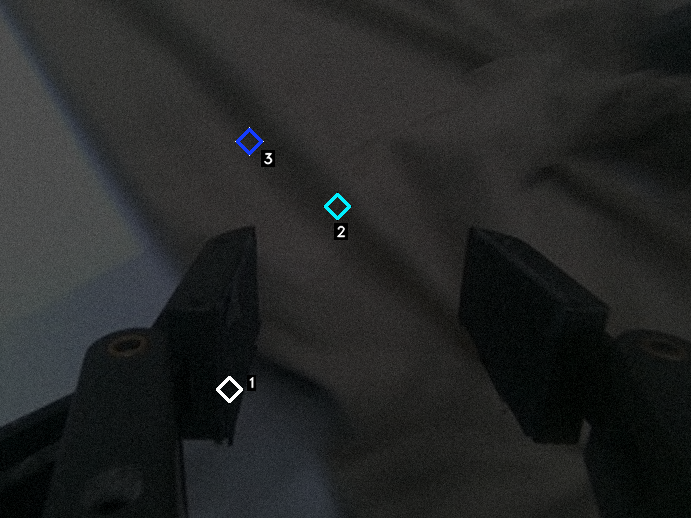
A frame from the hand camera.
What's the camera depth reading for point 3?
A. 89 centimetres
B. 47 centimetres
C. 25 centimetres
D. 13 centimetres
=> D. 13 centimetres
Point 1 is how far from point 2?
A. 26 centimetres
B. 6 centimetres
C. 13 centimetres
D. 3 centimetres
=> B. 6 centimetres
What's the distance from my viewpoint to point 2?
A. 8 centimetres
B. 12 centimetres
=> B. 12 centimetres
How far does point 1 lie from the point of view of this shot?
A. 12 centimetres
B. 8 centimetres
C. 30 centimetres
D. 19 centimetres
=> B. 8 centimetres
